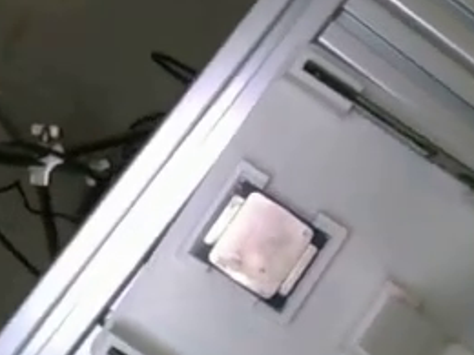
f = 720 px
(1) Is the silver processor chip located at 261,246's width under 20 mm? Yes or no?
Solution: No
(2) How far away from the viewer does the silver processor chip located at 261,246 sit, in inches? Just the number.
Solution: 13.8
